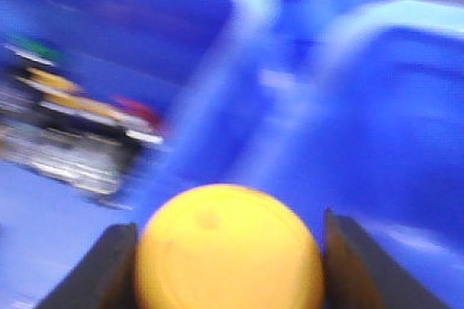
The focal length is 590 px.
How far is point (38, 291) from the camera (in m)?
0.466
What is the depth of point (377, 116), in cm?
30.1
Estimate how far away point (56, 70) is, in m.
0.588
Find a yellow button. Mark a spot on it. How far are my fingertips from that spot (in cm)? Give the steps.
Where the fingertips would meet: pixel (234, 265), depth ≈ 11.7 cm
Yellow button: pixel (229, 276), depth ≈ 9.9 cm
Forward = object depth − fingertip depth = 9.9 − 11.7 = -1.8 cm
Right of the fingertips ≈ -0.1 cm
Down from the fingertips ≈ -0.3 cm
Straight-line distance = √(forward² + right² + down²) = √((-1.8)² + (-0.1)² + (-0.3)²) = 1.8 cm
